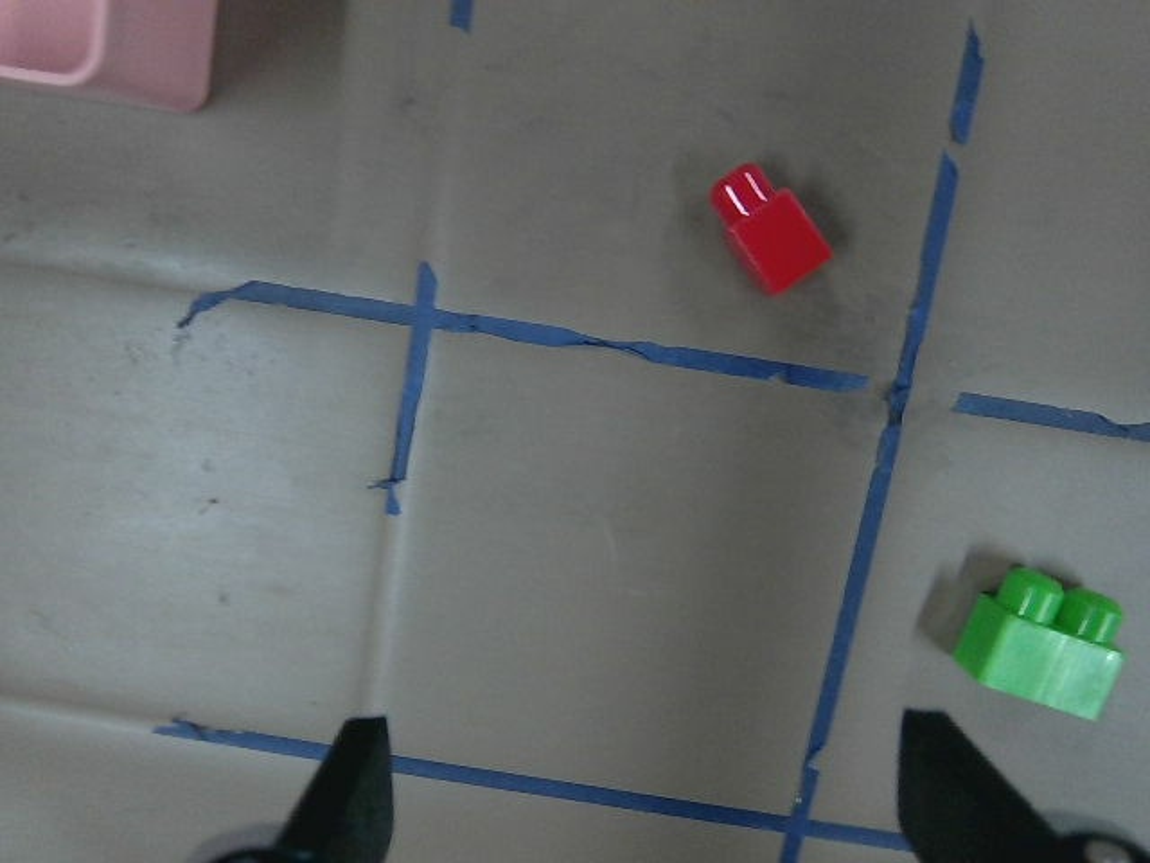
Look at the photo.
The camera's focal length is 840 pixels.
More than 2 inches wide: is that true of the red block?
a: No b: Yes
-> a
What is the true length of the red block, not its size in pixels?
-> 2 inches
